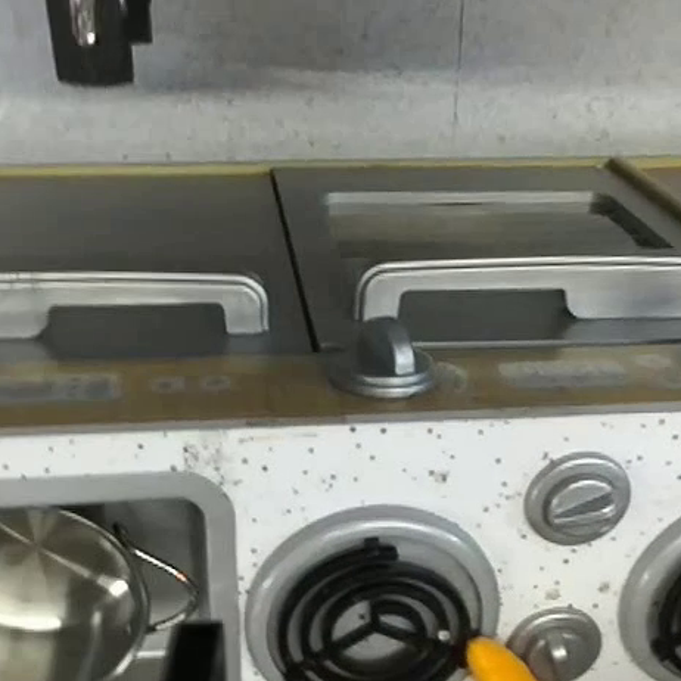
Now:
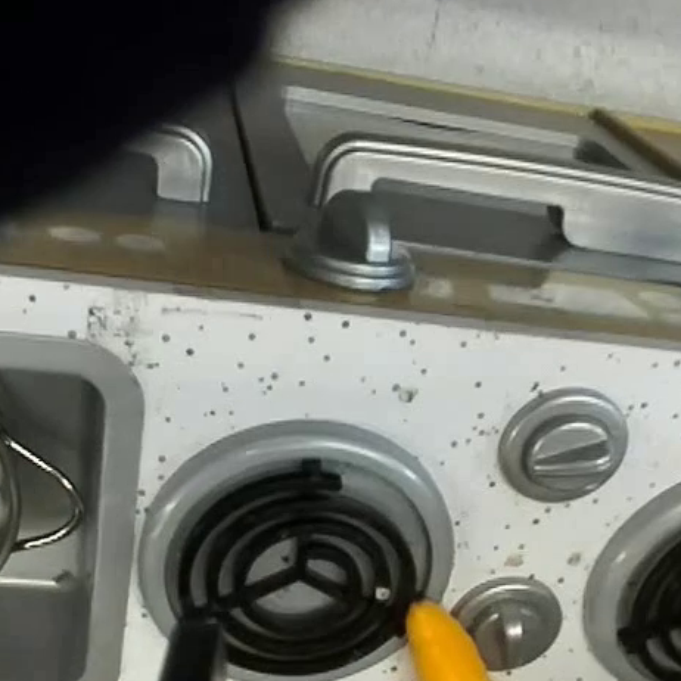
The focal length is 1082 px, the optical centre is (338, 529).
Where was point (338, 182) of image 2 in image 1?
[371, 300]
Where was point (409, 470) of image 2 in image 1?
[451, 535]
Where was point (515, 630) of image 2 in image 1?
[559, 652]
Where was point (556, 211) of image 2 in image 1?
[560, 292]
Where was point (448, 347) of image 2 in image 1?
[469, 435]
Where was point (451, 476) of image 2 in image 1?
[488, 535]
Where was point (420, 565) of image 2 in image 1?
[472, 609]
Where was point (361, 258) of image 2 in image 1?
[391, 372]
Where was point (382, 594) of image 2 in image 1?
[444, 636]
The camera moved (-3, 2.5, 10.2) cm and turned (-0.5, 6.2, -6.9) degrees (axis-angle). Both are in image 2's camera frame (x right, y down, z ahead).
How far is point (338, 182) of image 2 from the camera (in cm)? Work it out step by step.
Match in image 1: (371, 300)
Lens distortion: small
Corrected for the turn = (371, 300) rotated by (0.5, -6.2, 6.9) degrees = (282, 288)
Shift in y = 288 − 182 = 106 px
Pixels from centre = 288 − 529 = -241 px
Depth = (focal length × move down − pixels from centre × move ahead) ÷ shift = (1082 × 2.5 − (-241) × 10.2) ÷ 106 = (2705 − (-2458.2)) ÷ 106 = 5163.2 ÷ 106 = 48.7 cm
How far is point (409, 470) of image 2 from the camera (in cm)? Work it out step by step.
Match in image 1: (451, 535)
Lens distortion: small
Corrected for the turn = (451, 535) rotated by (0.5, -6.2, 6.9) degrees = (333, 532)
Shift in x = 333 − 409 = -76 px
Pixels from centre = 333 − 338 = -5 px
Depth = (focal length × move right − pixels from centre × move ahead) ÷ shift = (1082 × (-3) − (-5) × 10.2) ÷ (-76) = (-3246 − (-51)) ÷ (-76) = -3195 ÷ (-76) = 42.0 cm
